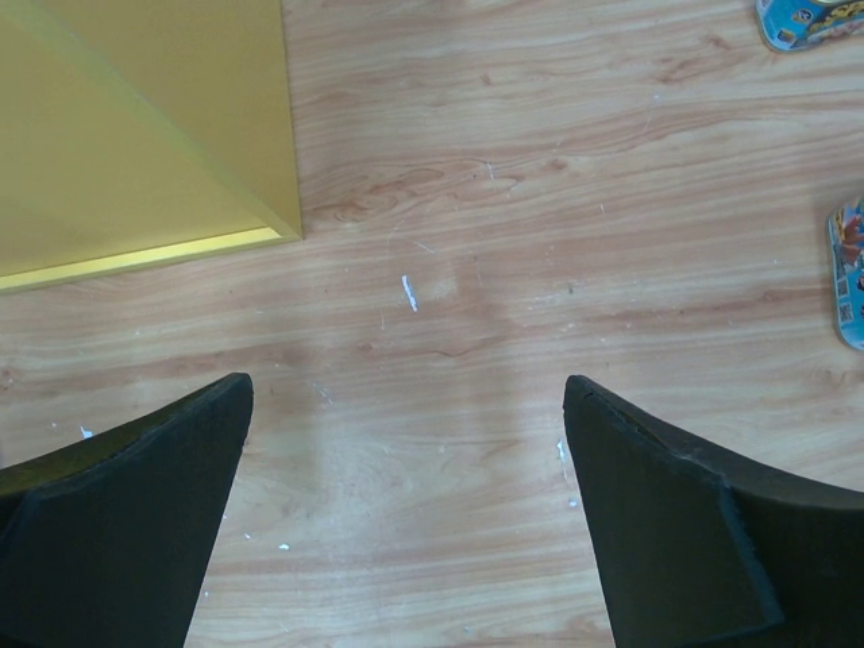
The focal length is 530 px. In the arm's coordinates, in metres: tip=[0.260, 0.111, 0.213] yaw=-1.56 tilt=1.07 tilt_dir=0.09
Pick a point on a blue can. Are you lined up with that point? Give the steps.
Blue can: pixel (793, 23)
Going straight down, the gripper lands at: (459, 409)
Gap right in the image ~ 0.218 m
Gap up in the image ~ 0.241 m
Image right, in the arm's axes = (cos(yaw), sin(yaw)) = (cos(-1.56), sin(-1.56)) = (0.011, -1.000)
Image up, in the arm's axes = (-sin(yaw), cos(yaw)) = (1.000, 0.011)
Move = gap right * image right + gap up * image up = 0.218 * (0.011, -1.000) + 0.241 * (1.000, 0.011) = (0.243, -0.215) m
Target = tip + move = (0.260, 0.111) + (0.243, -0.215) = (0.503, -0.104) m
Length of the move = sqrt(0.243**2 + (-0.215)**2) = 0.324 m
Lined up (within 0.02 m)? 0.324 >= 0.02, so no
